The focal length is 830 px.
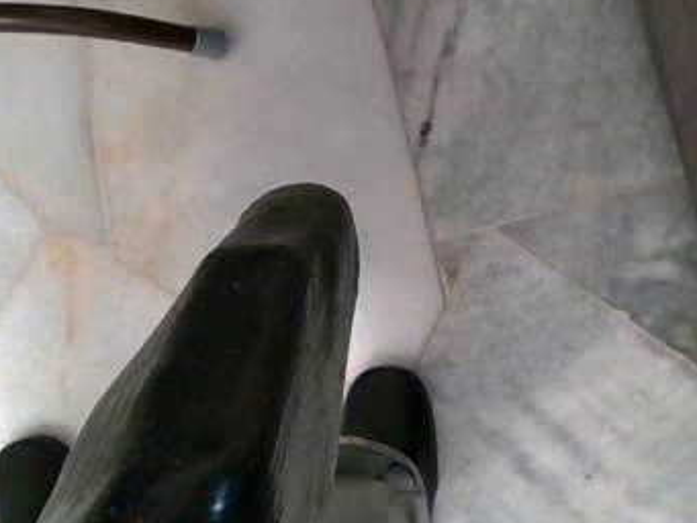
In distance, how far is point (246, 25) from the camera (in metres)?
0.700

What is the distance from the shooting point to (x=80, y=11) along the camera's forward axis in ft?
2.047

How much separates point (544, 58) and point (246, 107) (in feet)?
0.830

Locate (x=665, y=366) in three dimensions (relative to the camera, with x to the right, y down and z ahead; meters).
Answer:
(0.251, 0.084, 0.641)

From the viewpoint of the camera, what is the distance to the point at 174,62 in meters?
0.705

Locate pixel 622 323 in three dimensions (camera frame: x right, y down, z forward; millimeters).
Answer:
(218, 50, 647)

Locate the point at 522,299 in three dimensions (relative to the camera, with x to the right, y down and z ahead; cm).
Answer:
(14.0, 3.0, 65.8)

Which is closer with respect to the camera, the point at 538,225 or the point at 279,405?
the point at 279,405

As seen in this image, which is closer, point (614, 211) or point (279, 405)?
point (279, 405)

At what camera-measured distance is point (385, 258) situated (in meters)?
0.673

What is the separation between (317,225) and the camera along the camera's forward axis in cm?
8.7

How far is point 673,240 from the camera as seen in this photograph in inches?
25.42

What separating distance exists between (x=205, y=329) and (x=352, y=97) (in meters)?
0.634

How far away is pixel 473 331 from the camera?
661mm

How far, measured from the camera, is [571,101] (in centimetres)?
66.4

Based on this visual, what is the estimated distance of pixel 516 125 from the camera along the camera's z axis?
26.28 inches

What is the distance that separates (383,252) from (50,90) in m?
0.313

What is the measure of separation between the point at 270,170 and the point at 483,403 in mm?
255

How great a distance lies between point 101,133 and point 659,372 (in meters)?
0.495

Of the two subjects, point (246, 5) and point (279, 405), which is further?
point (246, 5)

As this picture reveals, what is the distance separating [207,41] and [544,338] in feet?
1.216
